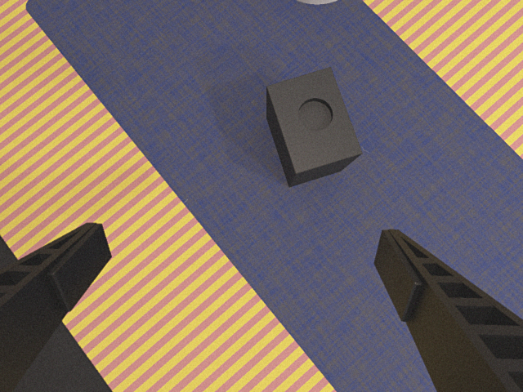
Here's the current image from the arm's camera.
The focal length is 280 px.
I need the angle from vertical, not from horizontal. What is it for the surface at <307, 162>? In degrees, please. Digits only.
90
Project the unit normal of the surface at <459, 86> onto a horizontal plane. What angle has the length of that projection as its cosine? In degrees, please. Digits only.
90
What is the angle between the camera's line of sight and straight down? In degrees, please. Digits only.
7
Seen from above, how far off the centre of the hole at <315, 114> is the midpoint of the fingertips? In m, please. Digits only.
0.11
